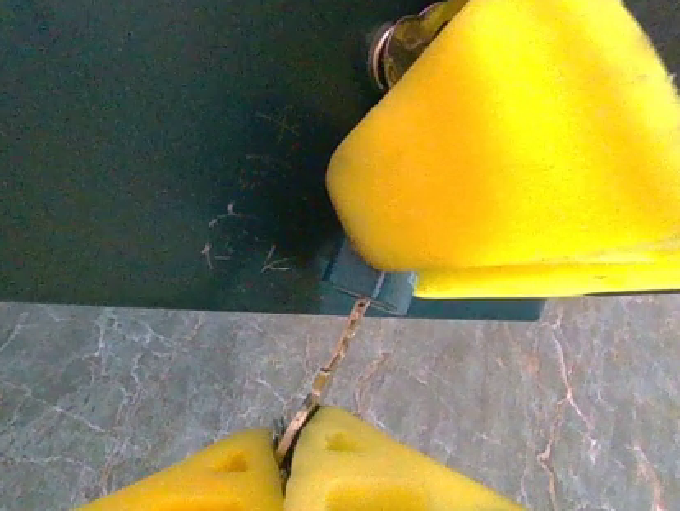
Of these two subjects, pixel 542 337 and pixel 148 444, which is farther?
pixel 542 337

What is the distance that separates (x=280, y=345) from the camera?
0.220 meters

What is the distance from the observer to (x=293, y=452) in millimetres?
81

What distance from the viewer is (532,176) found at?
0.229 feet

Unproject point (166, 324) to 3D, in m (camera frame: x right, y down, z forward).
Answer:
(-0.053, 0.021, 0.194)

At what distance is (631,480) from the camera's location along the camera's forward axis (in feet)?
1.051

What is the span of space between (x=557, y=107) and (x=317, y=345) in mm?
173

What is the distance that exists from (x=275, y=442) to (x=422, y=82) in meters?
0.049

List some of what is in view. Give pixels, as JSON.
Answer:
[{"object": "key", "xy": [327, 365]}]

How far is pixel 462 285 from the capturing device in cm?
8.1

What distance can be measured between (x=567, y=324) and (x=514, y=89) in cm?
30.4

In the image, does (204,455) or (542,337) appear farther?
(542,337)

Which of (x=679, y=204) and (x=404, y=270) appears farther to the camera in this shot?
(x=404, y=270)

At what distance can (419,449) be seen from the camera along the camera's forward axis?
0.240 meters

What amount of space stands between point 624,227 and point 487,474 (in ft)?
0.699

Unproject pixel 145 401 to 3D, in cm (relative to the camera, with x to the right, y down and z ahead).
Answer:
(-5.4, 4.1, 17.9)

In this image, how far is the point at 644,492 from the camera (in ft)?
1.057

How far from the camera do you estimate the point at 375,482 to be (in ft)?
0.244
